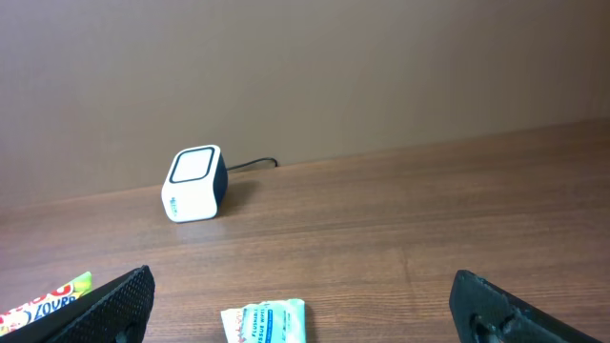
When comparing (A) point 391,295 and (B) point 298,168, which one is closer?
(A) point 391,295

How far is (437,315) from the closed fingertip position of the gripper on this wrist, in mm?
237

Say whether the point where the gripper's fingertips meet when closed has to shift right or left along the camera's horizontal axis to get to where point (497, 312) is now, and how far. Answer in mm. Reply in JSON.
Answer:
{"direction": "right", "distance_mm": 47}

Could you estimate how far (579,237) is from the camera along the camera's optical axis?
12.68 inches

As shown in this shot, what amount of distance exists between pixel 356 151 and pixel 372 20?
0.237m

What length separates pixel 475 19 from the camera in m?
0.499

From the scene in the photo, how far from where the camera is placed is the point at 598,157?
0.447 m

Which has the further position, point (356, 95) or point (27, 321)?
point (356, 95)

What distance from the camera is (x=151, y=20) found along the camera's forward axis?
0.533m

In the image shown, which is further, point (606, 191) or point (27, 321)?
point (606, 191)

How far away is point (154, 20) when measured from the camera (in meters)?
0.533

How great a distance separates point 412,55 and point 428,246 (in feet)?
1.109

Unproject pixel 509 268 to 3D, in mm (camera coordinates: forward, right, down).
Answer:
(304, 206, 97)

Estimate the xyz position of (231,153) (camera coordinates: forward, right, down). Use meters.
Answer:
(0.641, -0.147, -0.034)

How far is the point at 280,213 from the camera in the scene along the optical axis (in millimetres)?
479

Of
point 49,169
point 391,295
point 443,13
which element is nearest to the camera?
point 391,295

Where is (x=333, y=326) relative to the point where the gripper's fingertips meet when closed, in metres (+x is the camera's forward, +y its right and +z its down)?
(0.192, 0.029, 0.111)

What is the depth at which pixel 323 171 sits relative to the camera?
1.916 ft

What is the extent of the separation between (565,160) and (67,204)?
0.950 meters

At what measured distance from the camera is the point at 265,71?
56.1 cm

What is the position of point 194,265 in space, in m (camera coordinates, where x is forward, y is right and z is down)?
(0.407, -0.142, 0.126)

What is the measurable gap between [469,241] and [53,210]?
0.803 metres

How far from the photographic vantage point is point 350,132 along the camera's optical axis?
0.603 metres

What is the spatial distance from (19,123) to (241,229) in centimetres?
56.3

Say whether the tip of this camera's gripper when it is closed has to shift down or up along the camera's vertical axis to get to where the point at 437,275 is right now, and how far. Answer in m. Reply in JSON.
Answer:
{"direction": "down", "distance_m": 0.073}

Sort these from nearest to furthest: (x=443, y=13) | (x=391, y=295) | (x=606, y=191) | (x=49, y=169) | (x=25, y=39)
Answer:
(x=391, y=295) → (x=606, y=191) → (x=443, y=13) → (x=25, y=39) → (x=49, y=169)

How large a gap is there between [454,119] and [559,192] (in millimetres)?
226
